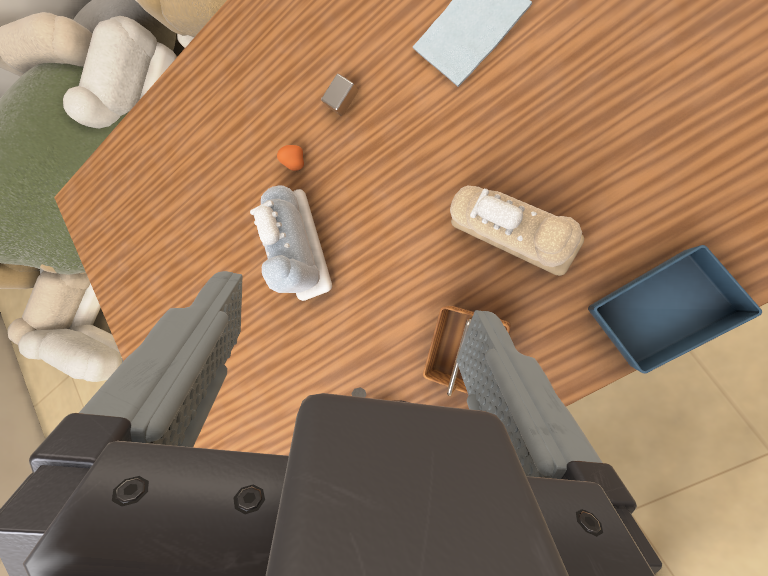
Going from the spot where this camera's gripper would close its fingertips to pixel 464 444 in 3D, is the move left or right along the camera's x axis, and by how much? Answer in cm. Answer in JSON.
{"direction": "right", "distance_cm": 2.2}

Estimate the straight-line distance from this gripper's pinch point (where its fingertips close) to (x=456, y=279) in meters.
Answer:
0.400

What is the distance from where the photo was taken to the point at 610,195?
476 mm

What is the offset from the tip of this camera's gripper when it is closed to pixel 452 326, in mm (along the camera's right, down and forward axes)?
(109, 42, 379)

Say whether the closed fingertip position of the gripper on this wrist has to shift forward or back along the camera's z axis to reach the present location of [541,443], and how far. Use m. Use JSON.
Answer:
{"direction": "back", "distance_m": 0.059}

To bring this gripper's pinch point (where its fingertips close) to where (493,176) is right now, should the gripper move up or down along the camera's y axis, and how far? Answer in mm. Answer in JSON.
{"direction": "up", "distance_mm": 171}

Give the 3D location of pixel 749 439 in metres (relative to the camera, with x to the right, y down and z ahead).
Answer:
(0.948, 0.393, 0.966)

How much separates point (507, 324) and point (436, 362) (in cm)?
12.7

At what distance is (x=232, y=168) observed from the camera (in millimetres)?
685

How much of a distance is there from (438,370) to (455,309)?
0.108m

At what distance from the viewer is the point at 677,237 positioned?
17.73 inches

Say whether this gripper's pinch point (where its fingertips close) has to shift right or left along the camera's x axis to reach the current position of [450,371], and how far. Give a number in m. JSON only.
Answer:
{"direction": "right", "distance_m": 0.106}

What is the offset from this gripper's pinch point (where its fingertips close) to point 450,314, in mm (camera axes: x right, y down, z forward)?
(107, 24, 381)

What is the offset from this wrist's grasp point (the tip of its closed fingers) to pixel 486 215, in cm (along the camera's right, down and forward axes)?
(13.1, -9.9, 27.9)

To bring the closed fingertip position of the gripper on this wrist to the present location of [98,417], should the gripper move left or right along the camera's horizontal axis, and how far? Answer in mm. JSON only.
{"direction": "left", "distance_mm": 48}

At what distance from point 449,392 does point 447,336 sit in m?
0.119

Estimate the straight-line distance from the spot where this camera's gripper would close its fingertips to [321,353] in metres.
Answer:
0.473

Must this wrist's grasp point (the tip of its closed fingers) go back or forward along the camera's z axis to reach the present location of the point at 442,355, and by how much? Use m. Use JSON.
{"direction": "forward", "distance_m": 0.383}

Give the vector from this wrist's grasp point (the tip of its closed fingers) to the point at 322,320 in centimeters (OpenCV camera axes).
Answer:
(-9.0, 4.0, 45.5)

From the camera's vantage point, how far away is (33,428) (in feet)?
6.316
